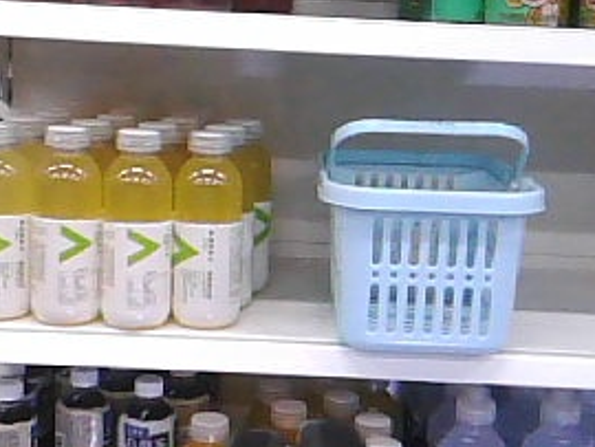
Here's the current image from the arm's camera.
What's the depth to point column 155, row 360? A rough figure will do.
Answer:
Approx. 99 centimetres.
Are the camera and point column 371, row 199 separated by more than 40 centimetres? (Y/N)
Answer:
Y.
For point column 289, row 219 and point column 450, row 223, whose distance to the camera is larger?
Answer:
Point column 289, row 219.
